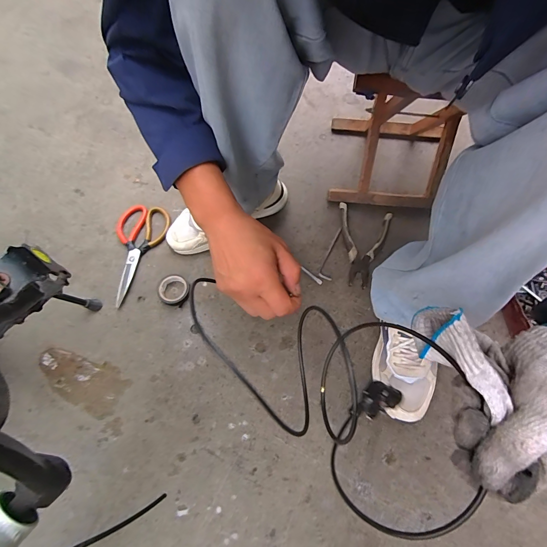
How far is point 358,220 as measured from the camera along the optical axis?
706mm

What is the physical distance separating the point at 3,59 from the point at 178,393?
1.08 metres

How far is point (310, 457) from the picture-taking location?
20.46 inches

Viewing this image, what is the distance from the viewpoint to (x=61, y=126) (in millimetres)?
809

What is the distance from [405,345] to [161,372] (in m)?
0.43

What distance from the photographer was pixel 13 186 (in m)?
0.74

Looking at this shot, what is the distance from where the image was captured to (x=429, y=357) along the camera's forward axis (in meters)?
0.31

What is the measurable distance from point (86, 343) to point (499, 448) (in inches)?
24.73

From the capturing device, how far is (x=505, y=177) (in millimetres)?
261

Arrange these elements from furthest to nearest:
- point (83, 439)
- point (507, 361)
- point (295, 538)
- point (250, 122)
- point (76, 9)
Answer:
point (76, 9)
point (83, 439)
point (295, 538)
point (250, 122)
point (507, 361)

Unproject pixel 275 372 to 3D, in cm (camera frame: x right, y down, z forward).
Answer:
(0.4, 18.2, 57.5)

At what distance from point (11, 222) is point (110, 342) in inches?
15.95

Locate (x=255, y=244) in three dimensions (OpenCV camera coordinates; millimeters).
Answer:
(-21, -33, 358)

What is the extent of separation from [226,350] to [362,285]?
304 mm

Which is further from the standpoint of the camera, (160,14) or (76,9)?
(76,9)

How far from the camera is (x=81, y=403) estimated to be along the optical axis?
55.0 cm

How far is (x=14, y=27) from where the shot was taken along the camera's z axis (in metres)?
0.94

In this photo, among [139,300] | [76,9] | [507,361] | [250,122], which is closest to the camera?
[507,361]

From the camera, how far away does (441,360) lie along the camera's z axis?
0.30m

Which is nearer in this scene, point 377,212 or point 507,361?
point 507,361

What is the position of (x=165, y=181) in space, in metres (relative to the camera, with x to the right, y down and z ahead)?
(-0.130, -0.111, 0.377)

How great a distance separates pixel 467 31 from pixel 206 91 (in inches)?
11.54

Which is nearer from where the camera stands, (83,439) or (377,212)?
(83,439)
